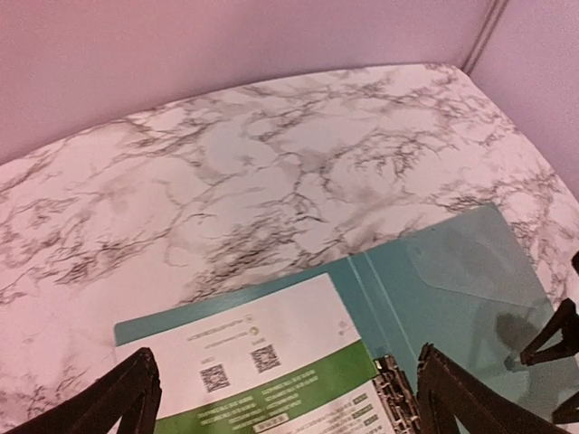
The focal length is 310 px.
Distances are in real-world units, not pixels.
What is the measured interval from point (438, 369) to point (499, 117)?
2.080 feet

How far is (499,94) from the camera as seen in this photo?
0.579 meters

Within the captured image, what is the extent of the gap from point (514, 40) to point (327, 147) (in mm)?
561

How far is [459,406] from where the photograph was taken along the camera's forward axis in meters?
0.065

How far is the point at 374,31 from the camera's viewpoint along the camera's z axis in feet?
1.506

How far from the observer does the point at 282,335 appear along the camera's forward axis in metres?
0.251

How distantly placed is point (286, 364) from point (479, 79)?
0.766 metres

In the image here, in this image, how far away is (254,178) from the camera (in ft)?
1.124

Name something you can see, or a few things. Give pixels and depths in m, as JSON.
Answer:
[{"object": "green-header sheet", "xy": [262, 362], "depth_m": 0.237}]

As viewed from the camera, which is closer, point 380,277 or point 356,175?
point 380,277

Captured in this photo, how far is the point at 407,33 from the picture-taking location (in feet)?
1.605

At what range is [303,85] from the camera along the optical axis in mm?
452

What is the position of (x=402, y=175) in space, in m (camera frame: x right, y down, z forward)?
(0.147, -0.047, 0.375)

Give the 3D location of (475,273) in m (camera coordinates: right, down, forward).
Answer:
(0.219, 0.071, 0.309)

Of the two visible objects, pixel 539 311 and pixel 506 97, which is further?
pixel 506 97

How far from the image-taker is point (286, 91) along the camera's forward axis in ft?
1.439

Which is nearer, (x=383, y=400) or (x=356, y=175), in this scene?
(x=383, y=400)

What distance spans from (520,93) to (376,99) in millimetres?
401
